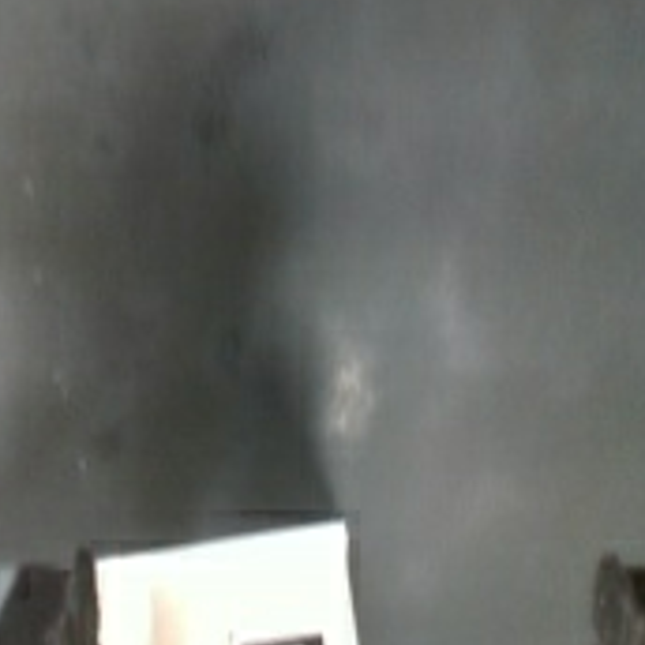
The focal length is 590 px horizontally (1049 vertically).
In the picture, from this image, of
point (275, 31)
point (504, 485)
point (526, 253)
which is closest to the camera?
point (275, 31)

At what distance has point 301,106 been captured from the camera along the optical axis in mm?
130

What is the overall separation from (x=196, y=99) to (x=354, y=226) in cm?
4.0

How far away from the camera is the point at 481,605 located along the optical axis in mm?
182

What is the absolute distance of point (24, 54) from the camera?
0.387 feet

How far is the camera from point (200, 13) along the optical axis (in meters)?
0.121

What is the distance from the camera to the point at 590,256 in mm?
152

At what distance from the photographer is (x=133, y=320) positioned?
0.138 metres

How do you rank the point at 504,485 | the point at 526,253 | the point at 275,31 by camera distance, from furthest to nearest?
the point at 504,485, the point at 526,253, the point at 275,31

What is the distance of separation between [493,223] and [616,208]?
3.2 centimetres

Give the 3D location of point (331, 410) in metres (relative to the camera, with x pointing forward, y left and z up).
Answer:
(0.154, -0.002, -0.013)

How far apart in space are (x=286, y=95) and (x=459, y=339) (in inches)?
2.29

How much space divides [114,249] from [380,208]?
61 mm

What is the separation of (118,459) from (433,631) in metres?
0.097

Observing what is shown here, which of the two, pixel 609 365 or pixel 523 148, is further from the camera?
pixel 609 365

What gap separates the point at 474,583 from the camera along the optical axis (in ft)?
0.587

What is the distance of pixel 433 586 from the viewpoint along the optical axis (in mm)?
177

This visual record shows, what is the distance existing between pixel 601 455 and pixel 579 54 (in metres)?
0.069

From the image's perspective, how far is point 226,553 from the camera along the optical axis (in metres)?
0.161

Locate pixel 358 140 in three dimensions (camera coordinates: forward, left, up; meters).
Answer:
(0.134, -0.008, 0.023)

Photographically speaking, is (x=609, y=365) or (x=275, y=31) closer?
(x=275, y=31)

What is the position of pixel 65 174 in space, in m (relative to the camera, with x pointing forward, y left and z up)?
(0.126, 0.055, 0.018)
